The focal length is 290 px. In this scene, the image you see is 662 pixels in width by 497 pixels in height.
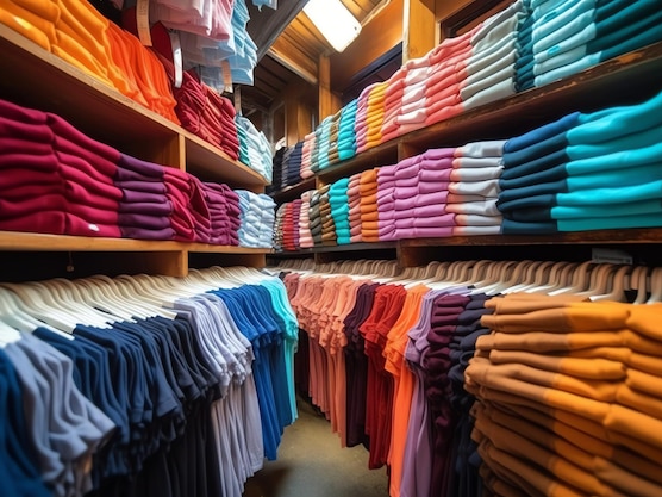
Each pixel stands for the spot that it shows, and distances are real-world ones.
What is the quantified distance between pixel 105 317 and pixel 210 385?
31cm

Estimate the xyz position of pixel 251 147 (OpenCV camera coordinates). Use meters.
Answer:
(-0.53, -0.67, 1.91)

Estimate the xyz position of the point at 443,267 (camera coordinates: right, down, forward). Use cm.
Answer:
(54, 9, 146)

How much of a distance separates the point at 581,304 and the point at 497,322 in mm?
159

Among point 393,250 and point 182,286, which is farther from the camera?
point 393,250

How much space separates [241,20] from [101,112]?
3.20 ft

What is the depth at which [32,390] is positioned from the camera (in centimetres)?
39

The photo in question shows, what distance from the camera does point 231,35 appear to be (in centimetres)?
124

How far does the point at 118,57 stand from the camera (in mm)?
921

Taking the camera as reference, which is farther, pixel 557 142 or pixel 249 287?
pixel 249 287

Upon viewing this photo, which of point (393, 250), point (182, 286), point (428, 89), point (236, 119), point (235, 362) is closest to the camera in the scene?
point (235, 362)

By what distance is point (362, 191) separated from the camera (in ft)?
5.97

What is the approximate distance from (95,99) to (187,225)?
48cm

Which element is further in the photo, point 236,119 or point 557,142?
point 236,119

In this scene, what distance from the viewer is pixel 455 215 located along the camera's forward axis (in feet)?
4.34

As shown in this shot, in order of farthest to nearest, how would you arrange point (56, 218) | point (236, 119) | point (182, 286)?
point (236, 119) > point (182, 286) > point (56, 218)

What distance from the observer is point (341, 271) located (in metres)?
2.08

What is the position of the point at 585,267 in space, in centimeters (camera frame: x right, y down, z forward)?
(82, 6, 99)

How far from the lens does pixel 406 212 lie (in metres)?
1.52

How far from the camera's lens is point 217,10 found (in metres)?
1.11

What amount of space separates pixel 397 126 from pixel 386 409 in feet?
4.62

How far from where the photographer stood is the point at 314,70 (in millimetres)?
2782

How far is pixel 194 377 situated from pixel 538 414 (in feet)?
2.50
